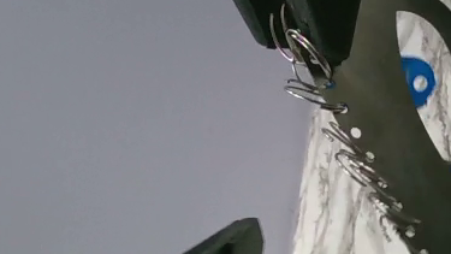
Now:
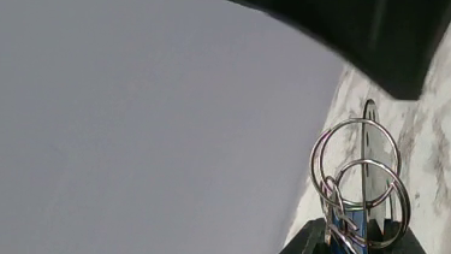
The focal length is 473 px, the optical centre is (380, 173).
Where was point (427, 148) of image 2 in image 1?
hidden
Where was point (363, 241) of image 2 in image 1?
moved
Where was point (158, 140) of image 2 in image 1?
[147, 231]
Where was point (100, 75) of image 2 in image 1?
[84, 183]
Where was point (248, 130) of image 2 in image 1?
[230, 205]
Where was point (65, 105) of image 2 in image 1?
[56, 216]
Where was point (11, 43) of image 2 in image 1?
[0, 172]
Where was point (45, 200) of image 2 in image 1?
out of view
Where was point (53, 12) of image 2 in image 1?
[34, 137]
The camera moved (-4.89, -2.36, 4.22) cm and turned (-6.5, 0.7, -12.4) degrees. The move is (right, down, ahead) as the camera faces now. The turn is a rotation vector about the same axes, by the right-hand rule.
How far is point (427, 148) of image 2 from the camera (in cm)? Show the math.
Match in image 1: hidden, so can't triangulate
Estimated depth ≈ 52.7 cm
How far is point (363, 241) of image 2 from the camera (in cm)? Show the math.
Match in image 1: it moved, so can't triangulate
Estimated depth ≈ 13.0 cm
